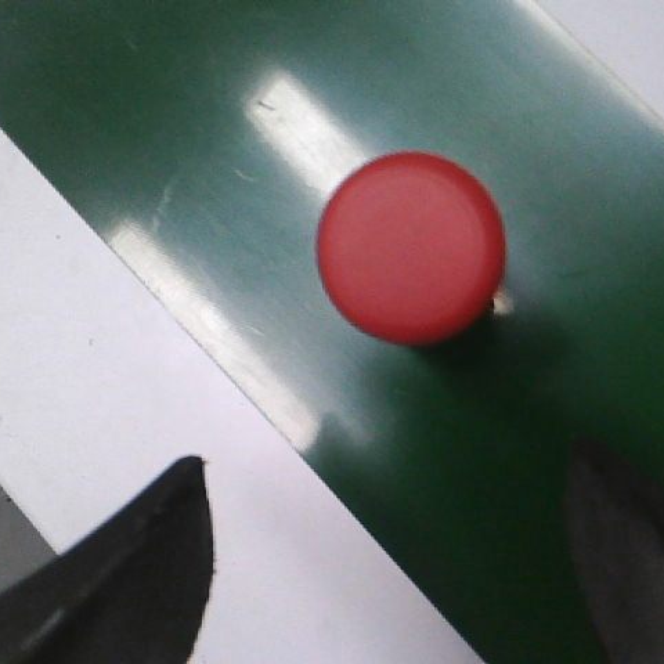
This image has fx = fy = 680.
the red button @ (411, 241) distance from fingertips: 4.5 cm
